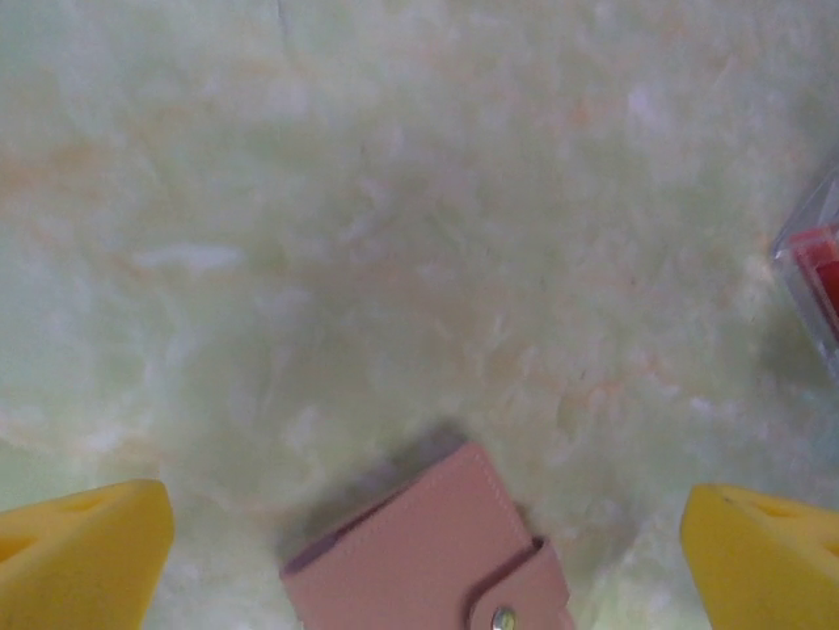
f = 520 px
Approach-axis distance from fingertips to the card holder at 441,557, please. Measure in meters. 0.037 meters
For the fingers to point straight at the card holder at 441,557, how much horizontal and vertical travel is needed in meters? right by 0.005 meters, down by 0.075 meters
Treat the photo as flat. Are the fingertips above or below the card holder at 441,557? above
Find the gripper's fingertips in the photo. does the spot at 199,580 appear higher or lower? lower
